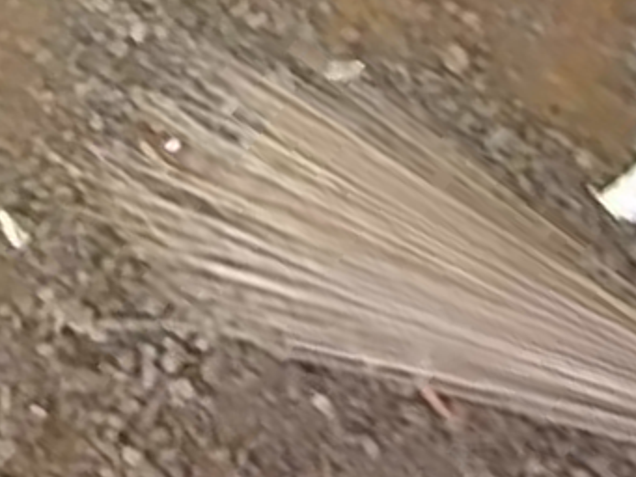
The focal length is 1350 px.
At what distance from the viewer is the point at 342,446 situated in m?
1.49

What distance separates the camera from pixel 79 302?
4.916ft

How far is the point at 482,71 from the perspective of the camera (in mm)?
1640

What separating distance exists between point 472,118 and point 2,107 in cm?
55.8

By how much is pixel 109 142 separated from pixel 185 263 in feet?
0.57

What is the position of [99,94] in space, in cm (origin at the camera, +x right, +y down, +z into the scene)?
(-25.9, -17.1, 158.5)

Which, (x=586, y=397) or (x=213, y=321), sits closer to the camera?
(x=586, y=397)

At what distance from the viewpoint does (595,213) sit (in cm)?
159.7

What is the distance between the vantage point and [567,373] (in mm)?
932

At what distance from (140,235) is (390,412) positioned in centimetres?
34.1

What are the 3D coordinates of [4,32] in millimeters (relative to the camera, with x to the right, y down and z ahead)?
(-378, -248, 1603)

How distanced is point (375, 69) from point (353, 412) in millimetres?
413

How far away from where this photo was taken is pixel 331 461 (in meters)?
1.48

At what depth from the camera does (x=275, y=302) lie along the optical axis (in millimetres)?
1521

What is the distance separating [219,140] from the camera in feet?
5.18

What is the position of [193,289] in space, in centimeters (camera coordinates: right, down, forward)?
(-14.0, 5.7, 151.6)

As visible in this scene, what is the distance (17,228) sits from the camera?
4.982 ft

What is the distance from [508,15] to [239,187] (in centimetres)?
40.9

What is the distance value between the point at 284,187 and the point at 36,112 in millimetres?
305
